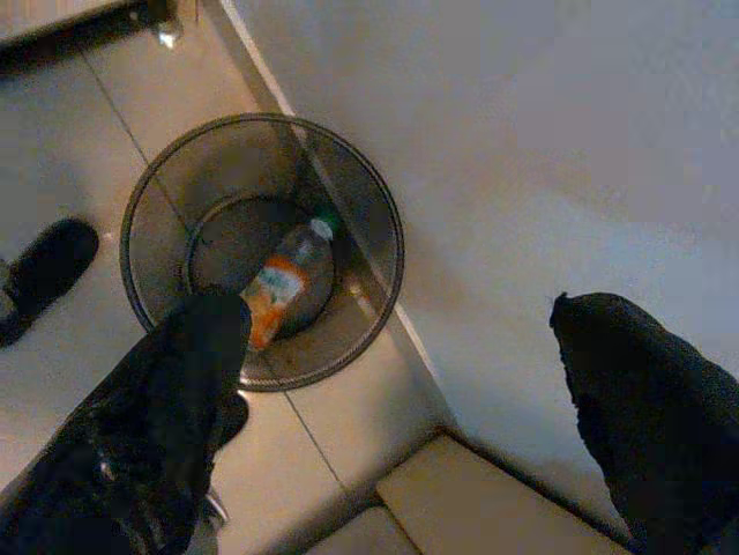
From the camera's viewpoint, the farther of the surface at column 647, row 449 and the surface at column 131, row 238 is the surface at column 131, row 238.
When the surface at column 210, row 296 and the surface at column 412, row 241 are compared by distance to the camera, the closer is the surface at column 210, row 296.
The camera sees the surface at column 288, row 474 at a depth of 654 millimeters.
The surface at column 398, row 515 and the surface at column 290, row 23 differ in depth, and the closer of them is the surface at column 290, row 23.
